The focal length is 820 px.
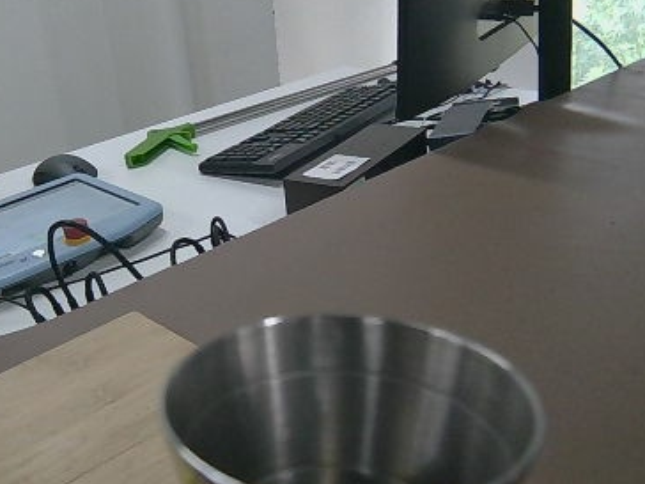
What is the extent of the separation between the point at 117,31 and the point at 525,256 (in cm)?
229.2

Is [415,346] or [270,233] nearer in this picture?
[415,346]

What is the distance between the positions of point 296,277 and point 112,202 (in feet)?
1.504

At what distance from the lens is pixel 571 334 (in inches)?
21.74

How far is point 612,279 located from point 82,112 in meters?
2.376

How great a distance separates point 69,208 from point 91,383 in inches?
22.31

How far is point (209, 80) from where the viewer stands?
2575 mm

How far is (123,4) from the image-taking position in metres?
2.608

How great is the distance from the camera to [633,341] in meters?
0.541

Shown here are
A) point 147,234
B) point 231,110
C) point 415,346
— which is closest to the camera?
point 415,346

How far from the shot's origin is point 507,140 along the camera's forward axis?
914mm

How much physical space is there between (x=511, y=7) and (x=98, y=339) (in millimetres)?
766

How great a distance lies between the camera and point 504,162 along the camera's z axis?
0.856 meters

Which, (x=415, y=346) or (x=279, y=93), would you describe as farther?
(x=279, y=93)

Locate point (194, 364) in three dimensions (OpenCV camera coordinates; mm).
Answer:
(-35, 33, 221)

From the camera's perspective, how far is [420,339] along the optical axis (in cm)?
24.0

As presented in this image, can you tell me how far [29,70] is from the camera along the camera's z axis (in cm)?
254.9

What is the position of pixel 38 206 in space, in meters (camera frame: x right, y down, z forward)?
(-0.366, -0.045, 1.039)

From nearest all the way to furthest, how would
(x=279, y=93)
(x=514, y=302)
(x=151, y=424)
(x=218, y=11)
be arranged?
(x=151, y=424) → (x=514, y=302) → (x=279, y=93) → (x=218, y=11)

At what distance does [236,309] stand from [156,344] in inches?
3.37

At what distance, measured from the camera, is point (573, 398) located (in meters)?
0.490

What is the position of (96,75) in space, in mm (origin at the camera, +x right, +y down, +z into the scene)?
(-760, -561, 2718)

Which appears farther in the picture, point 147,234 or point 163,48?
point 163,48
